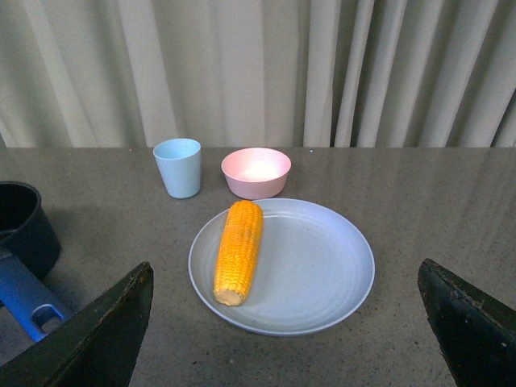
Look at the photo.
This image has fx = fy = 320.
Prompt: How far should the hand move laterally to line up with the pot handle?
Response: Something like 18.8 cm to the left.

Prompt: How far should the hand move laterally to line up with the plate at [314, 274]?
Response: Something like 6.1 cm to the right.

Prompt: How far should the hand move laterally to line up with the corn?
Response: Something like 3.1 cm to the left.

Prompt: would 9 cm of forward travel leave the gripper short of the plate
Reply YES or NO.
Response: YES

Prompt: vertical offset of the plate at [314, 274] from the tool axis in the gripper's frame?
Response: It's 21.2 cm down.

